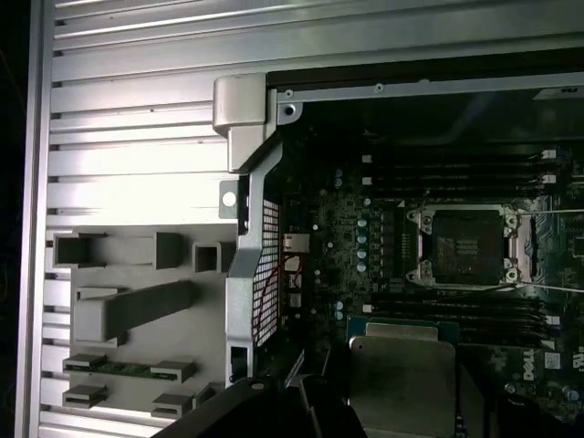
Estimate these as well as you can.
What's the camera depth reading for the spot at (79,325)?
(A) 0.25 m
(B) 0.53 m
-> A
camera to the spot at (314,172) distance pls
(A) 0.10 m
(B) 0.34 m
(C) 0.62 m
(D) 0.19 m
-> B
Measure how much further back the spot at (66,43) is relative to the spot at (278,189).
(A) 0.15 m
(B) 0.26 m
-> A
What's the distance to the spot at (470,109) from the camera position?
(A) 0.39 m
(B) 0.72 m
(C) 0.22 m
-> C
